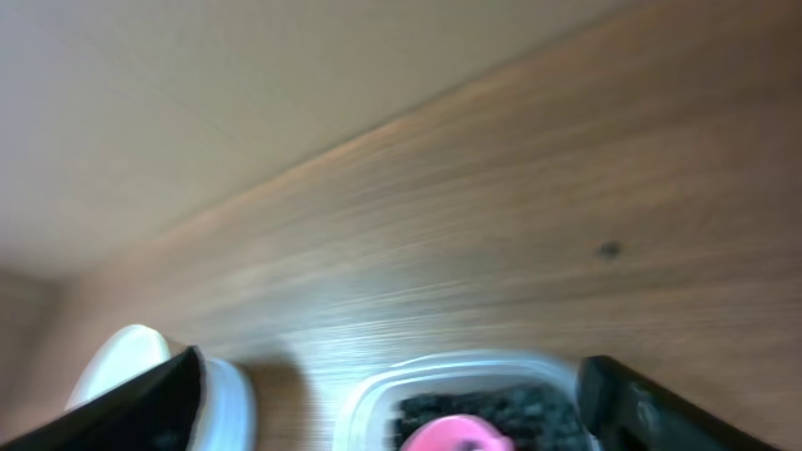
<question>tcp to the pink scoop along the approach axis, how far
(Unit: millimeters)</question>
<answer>Approximately 100 mm</answer>
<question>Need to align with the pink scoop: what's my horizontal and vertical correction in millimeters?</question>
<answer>37 mm to the right, 147 mm down</answer>
